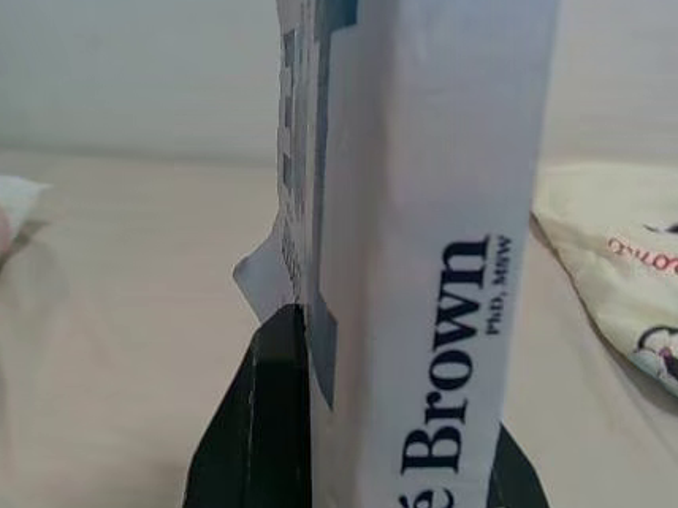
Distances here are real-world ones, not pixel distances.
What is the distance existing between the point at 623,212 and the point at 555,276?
0.129 meters

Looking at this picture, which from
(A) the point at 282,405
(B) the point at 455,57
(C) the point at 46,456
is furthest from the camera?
(C) the point at 46,456

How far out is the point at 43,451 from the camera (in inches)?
20.60

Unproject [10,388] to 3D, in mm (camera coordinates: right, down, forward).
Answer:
(-306, 126, 574)

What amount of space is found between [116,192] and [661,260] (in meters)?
0.681

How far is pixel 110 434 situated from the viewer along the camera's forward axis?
21.47 inches

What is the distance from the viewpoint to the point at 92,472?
51.3cm

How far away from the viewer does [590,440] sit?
1.954 ft

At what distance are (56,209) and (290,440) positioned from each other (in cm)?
84.1

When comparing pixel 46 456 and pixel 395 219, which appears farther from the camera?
pixel 46 456

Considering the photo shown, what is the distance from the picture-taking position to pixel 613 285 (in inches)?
28.55

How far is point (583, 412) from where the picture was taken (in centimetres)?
62.5

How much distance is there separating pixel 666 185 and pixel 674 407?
14.53 inches

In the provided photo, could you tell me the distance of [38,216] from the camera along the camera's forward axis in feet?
2.647

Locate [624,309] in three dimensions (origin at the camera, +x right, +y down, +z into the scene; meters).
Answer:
(0.291, 0.057, 0.692)

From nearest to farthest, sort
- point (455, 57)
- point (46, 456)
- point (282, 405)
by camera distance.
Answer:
point (455, 57), point (282, 405), point (46, 456)

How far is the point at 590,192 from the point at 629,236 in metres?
0.109

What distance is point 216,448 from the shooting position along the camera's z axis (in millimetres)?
71

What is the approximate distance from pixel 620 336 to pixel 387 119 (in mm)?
689

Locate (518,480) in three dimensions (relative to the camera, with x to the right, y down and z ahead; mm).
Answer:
(20, 26, 75)

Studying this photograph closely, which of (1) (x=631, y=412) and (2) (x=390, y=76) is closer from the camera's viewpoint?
(2) (x=390, y=76)

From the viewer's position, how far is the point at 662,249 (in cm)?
77.4

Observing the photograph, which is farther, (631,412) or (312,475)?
(631,412)
